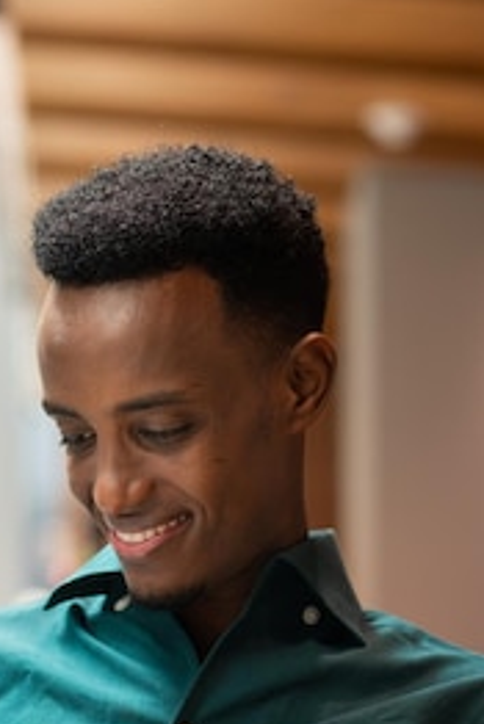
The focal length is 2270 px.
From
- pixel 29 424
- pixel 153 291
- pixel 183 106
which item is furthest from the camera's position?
pixel 29 424

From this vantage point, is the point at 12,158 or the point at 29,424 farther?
the point at 29,424

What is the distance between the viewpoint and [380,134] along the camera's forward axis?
34.0 feet

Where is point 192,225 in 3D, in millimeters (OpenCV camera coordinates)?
(-37, -100, 1668)

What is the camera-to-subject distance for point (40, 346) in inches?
64.7

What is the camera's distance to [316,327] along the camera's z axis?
1.77 m

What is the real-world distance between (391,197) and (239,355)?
31.7ft

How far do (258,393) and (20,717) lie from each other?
301 millimetres

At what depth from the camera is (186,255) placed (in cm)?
166

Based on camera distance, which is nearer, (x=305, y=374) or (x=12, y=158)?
(x=305, y=374)

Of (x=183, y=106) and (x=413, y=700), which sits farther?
(x=183, y=106)

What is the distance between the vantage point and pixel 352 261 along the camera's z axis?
12.1 metres

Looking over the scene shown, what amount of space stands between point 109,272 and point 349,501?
34.1 feet

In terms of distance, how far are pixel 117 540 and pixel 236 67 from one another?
300 inches

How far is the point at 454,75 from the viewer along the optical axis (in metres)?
9.32

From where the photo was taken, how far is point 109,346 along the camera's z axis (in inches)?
63.6

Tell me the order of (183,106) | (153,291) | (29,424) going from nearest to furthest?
(153,291)
(183,106)
(29,424)

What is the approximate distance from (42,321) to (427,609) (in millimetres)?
9487

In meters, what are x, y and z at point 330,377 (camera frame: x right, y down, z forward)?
(0.07, 0.01, 1.79)

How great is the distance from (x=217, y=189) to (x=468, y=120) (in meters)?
8.67

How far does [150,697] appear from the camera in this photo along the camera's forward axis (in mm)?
1670

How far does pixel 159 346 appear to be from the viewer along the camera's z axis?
5.34 ft

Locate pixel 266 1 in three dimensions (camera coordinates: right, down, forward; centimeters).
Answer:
(9, -130, 821)
